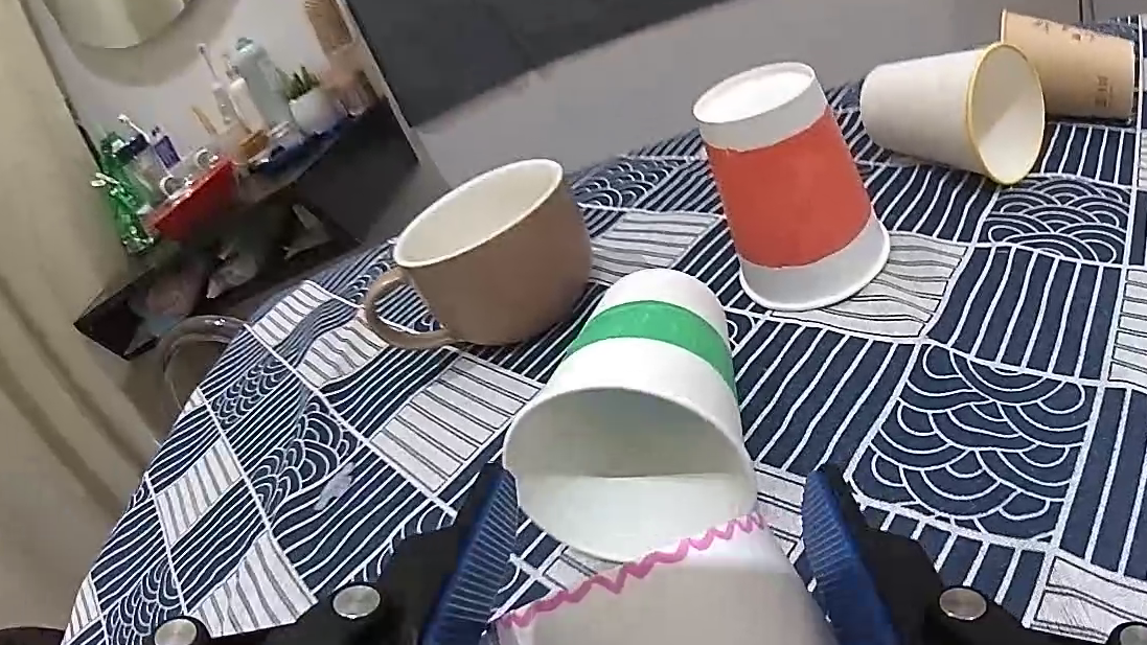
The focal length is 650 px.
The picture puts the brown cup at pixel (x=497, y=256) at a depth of 0.292 m.
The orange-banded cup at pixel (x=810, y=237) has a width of 0.059 m.
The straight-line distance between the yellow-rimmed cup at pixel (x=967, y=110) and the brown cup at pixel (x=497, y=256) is 0.235 m.
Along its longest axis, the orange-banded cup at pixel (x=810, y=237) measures 0.108 m.
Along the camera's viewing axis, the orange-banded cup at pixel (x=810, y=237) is 0.261 m out.
